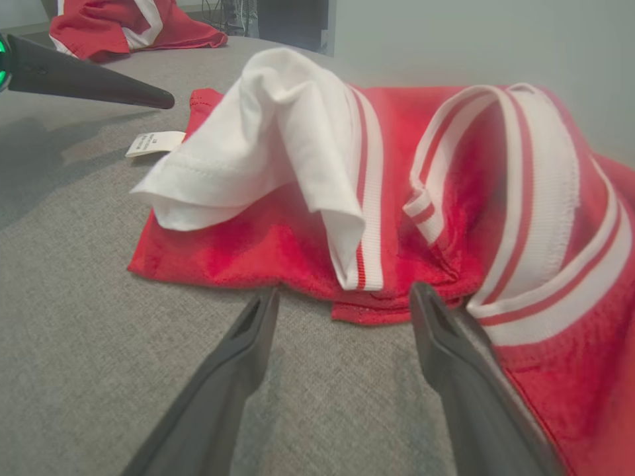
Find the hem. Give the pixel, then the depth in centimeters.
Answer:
[372,311], 12.3 centimeters

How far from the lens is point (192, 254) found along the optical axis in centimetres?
13.8

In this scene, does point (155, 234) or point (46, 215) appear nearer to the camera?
point (155, 234)

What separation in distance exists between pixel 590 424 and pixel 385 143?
4.61 inches

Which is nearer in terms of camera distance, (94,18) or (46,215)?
(46,215)

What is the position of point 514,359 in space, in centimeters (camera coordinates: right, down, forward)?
(6.9, 4.3, 10.6)

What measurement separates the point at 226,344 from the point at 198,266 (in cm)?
6.2

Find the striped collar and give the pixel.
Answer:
(538, 198)

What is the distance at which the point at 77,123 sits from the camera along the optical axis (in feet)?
0.857

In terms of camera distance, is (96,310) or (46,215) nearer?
(96,310)

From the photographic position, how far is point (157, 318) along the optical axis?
0.135m

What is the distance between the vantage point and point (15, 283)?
0.523 feet

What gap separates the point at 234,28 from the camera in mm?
1512

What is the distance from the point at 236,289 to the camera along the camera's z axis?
0.461 ft

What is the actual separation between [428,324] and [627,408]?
6.7 centimetres

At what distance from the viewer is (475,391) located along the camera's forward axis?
0.208 feet

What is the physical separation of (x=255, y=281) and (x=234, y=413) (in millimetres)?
66

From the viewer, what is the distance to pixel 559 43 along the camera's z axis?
0.516 m

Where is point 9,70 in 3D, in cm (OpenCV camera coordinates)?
(-15.6, -8.5, 17.6)
